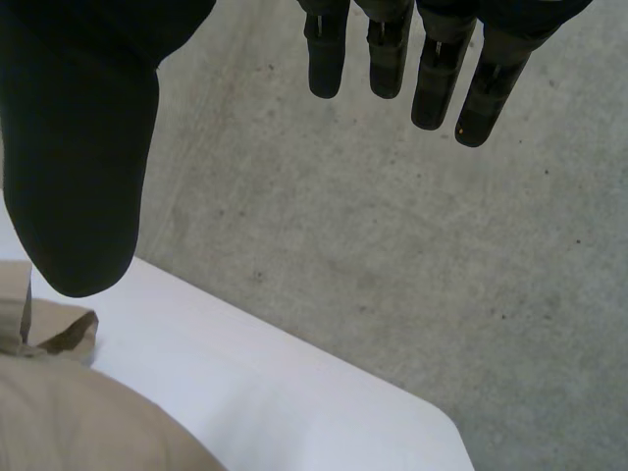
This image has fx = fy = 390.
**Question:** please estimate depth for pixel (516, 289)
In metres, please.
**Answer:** 0.684 metres

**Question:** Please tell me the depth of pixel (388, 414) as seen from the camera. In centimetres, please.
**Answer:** 63.1 centimetres

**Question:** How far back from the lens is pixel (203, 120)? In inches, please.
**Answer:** 27.4 inches

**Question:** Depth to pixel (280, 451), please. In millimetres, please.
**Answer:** 455 millimetres

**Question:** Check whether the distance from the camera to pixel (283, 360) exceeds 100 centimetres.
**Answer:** no

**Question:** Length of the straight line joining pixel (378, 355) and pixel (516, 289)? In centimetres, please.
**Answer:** 27.6 centimetres

